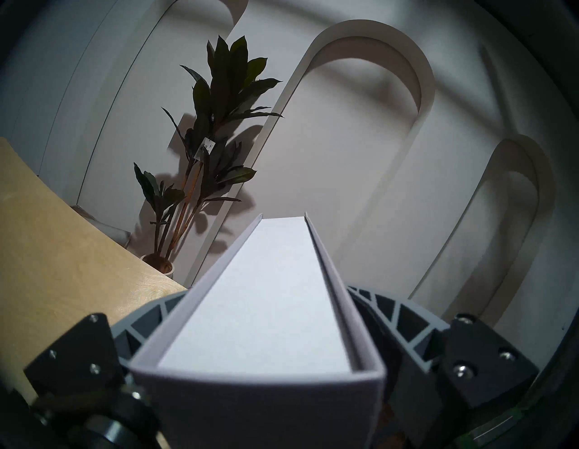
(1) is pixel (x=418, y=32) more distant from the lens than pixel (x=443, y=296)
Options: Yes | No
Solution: No
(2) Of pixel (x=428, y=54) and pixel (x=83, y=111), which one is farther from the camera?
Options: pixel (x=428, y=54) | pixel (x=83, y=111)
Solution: pixel (x=83, y=111)
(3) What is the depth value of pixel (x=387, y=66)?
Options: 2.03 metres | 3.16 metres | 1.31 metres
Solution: 1.31 metres
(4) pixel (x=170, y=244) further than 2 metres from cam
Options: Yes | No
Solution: No
